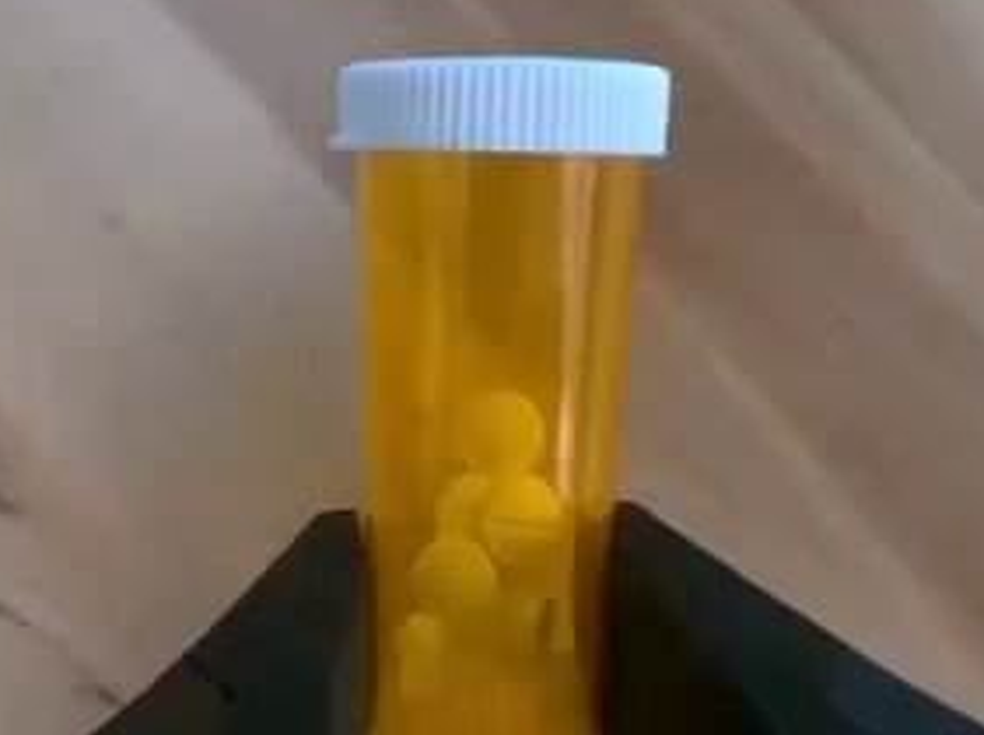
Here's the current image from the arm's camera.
Need to know how long the white cap is before moving on. (Unit: cm) About 2.7 cm
Distance of the white cap from the lens? (Unit: cm) About 8.9 cm
